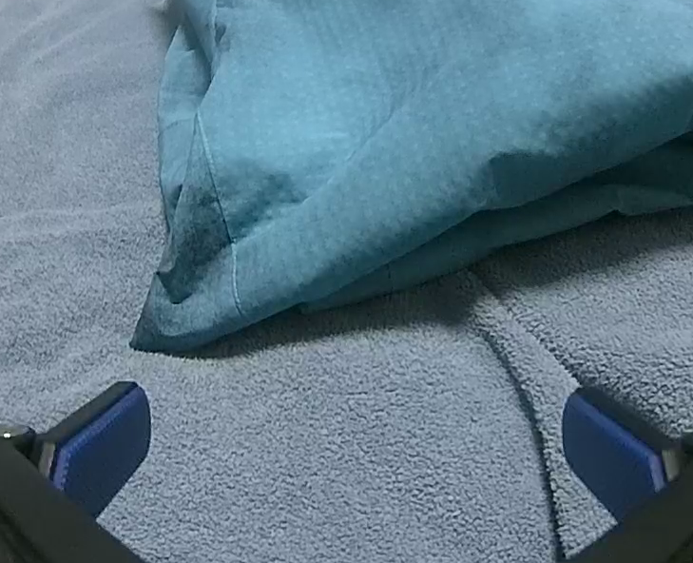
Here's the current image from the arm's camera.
[request] Looking at this photo, what's the depth of the teal garment at x=412, y=67? No need to be exact.
[reply] Approx. 280 millimetres.
[request] Could you estimate how far the surface at x=500, y=124 is from the camera? No need to be exact.
[reply] Approx. 239 millimetres.
[request] checking depth order, the surface at x=322, y=531 or the surface at x=307, y=251 nearer the camera?
[reply] The surface at x=322, y=531.
[request] Range to the surface at x=352, y=121? No need to be exact.
[reply] Approx. 284 millimetres.
